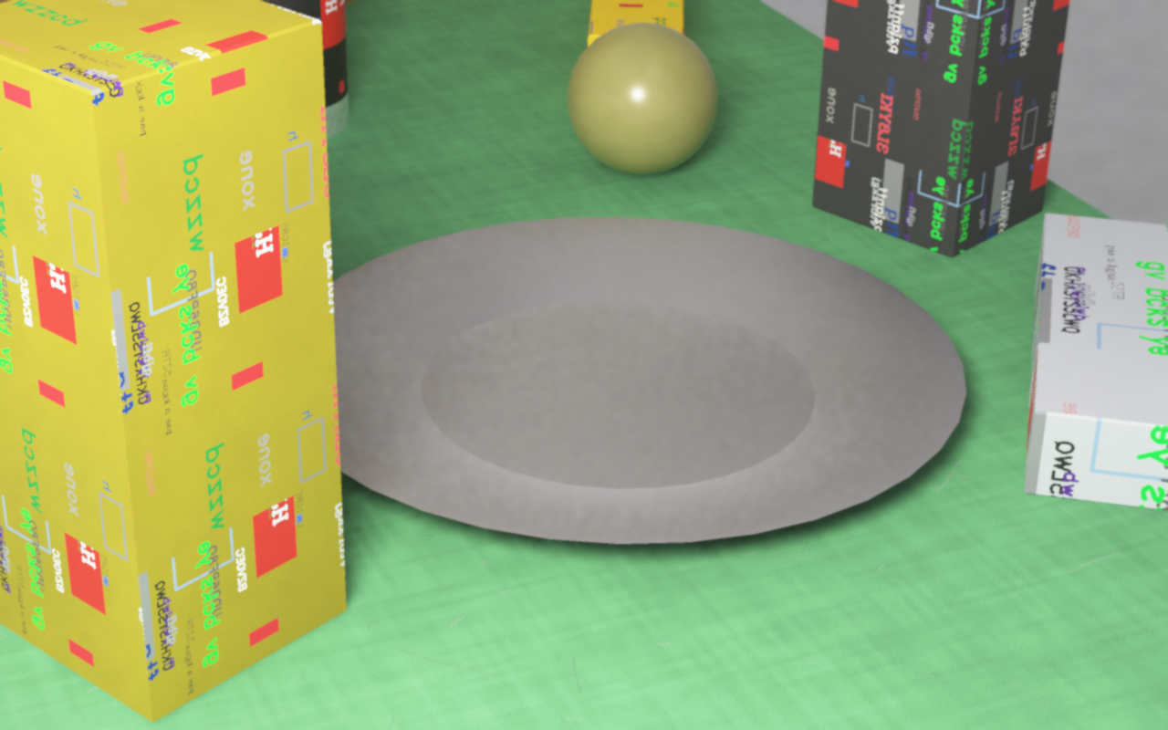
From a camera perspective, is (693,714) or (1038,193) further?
(1038,193)

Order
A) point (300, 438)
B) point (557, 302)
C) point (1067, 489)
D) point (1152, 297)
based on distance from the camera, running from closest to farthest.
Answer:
point (300, 438) < point (1067, 489) < point (1152, 297) < point (557, 302)

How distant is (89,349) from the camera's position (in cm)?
54.5

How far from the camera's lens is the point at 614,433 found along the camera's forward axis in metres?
0.733

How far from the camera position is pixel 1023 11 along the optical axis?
0.848 m

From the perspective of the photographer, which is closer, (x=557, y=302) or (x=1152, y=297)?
(x=1152, y=297)

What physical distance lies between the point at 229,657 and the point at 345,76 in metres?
0.433

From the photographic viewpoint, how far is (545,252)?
2.770ft

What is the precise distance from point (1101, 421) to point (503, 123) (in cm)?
39.4

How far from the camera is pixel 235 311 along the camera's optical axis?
0.565 meters

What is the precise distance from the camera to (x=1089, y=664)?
2.051 ft

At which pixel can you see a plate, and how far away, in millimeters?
[633,380], 768 millimeters

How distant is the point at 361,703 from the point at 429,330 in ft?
0.721

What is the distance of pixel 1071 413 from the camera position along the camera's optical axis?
0.694 metres

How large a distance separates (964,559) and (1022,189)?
0.884 ft

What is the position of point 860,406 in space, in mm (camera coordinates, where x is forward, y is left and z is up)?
(742, -97, -15)

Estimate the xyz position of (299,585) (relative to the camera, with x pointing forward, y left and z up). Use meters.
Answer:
(0.621, 0.083, -0.065)

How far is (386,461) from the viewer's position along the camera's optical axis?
2.284ft
